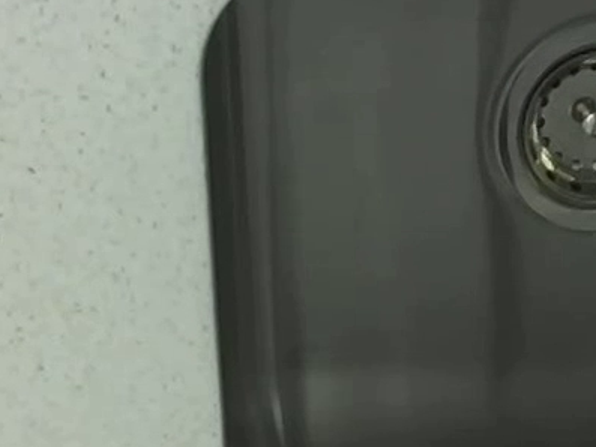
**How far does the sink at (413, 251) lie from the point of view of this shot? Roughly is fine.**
0.60 m

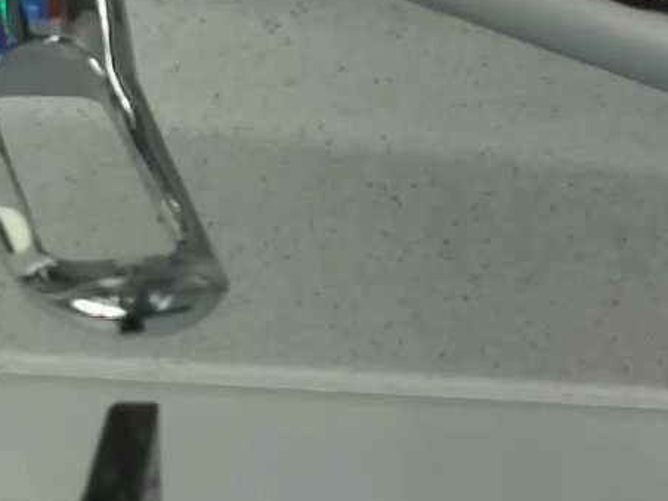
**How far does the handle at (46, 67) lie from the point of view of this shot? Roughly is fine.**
0.21 m

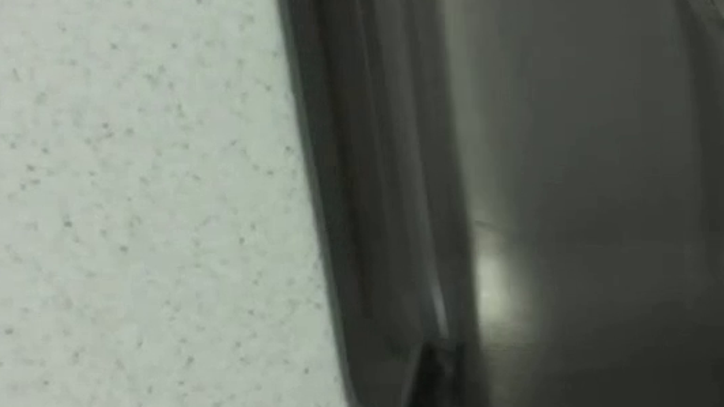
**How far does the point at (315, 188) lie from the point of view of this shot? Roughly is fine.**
0.30 m

